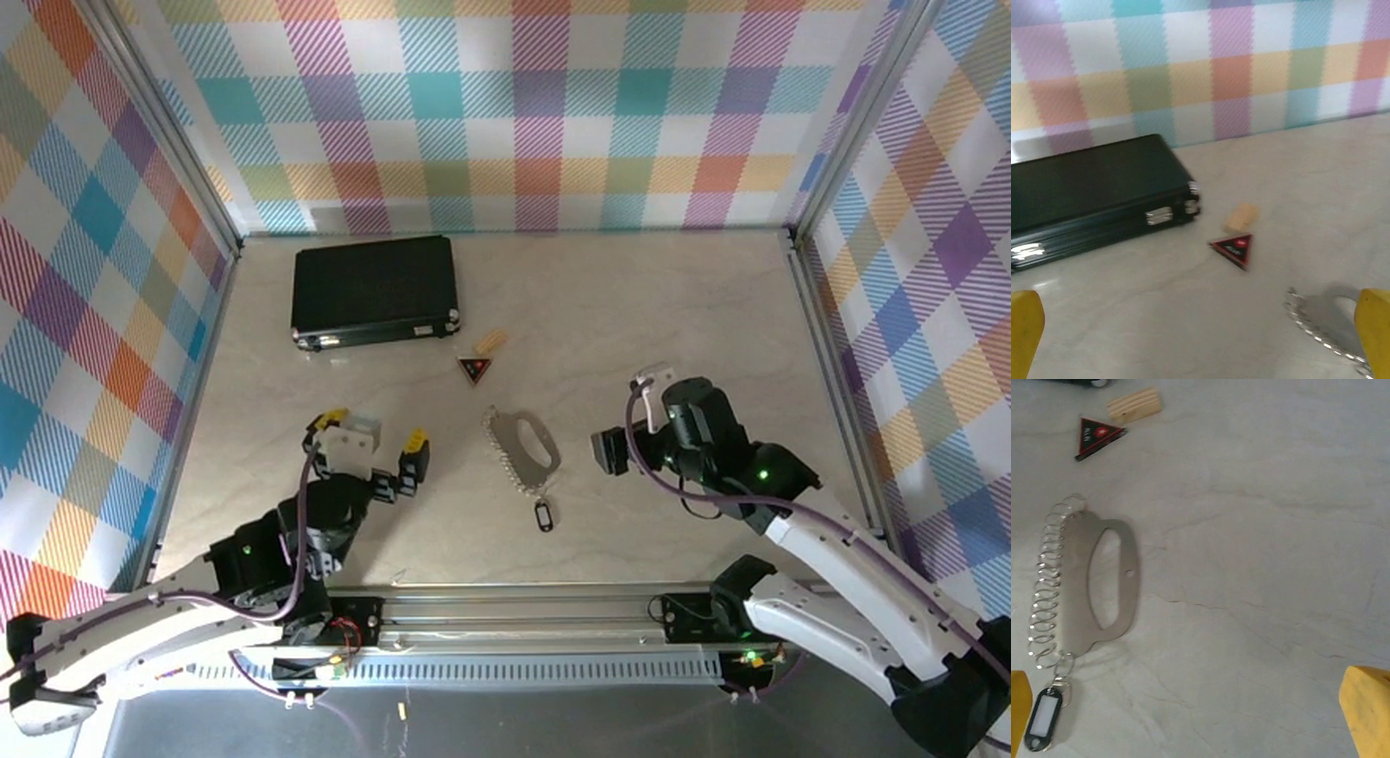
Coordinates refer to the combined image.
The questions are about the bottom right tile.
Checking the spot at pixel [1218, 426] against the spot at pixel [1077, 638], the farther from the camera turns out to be the spot at pixel [1218, 426].
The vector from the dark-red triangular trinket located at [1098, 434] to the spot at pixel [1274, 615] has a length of 28 cm.
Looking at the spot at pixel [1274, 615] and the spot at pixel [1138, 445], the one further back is the spot at pixel [1138, 445].
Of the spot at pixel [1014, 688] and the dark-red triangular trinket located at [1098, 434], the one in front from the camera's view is the spot at pixel [1014, 688].
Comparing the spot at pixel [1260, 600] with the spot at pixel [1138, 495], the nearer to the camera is the spot at pixel [1260, 600].
